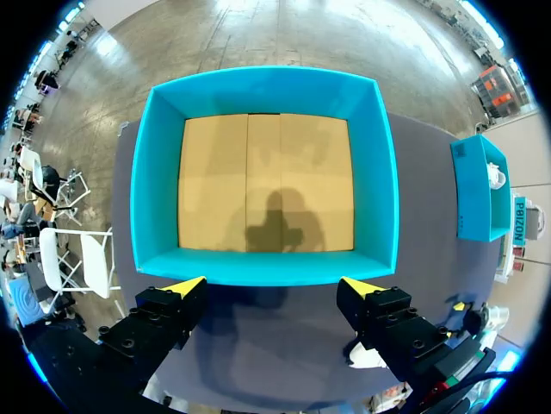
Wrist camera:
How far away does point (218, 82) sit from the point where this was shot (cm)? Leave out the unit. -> 23.0
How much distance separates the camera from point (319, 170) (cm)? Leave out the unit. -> 33.9
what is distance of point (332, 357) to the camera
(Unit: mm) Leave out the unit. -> 344
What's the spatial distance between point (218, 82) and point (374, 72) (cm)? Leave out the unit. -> 175.3
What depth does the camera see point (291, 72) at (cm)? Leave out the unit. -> 21.4
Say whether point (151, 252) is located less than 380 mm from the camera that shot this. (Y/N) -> Y
